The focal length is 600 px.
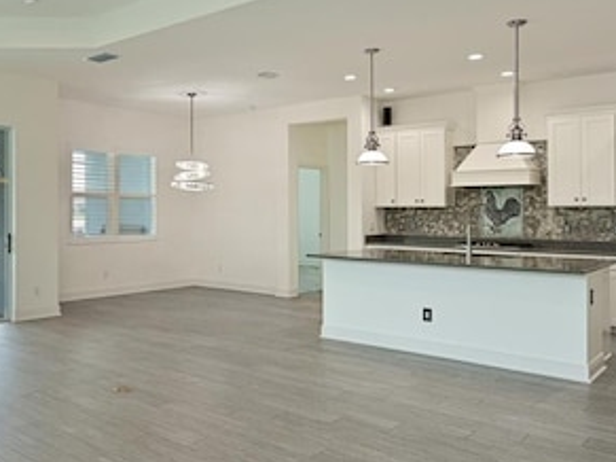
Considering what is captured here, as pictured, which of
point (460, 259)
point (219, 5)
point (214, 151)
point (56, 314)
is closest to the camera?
point (219, 5)

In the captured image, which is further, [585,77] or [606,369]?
[585,77]

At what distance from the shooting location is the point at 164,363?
5306 mm

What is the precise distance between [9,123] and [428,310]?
532 centimetres

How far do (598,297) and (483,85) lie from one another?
3.74 m

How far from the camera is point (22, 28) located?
5.82 meters

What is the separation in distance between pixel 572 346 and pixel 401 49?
333 cm

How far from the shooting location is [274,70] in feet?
24.0

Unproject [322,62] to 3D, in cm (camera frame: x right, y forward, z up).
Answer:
(11, 704, 194)

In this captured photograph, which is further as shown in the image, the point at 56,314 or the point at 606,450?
the point at 56,314

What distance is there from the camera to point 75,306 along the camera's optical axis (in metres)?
8.25

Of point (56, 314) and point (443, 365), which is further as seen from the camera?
point (56, 314)

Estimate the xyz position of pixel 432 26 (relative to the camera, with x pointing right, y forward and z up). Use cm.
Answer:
(109, 584, 189)

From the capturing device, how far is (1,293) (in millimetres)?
7078

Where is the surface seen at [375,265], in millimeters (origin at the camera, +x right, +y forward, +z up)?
(624, 6315, -354)

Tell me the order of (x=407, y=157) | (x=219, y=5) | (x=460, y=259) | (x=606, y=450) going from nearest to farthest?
(x=606, y=450)
(x=219, y=5)
(x=460, y=259)
(x=407, y=157)

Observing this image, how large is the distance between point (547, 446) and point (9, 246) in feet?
20.0

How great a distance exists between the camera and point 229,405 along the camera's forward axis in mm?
4240

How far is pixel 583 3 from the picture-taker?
545 cm

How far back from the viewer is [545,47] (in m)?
6.79

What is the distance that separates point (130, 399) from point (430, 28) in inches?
169

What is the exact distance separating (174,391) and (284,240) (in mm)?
5492

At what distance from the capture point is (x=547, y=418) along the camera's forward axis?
14.4 ft
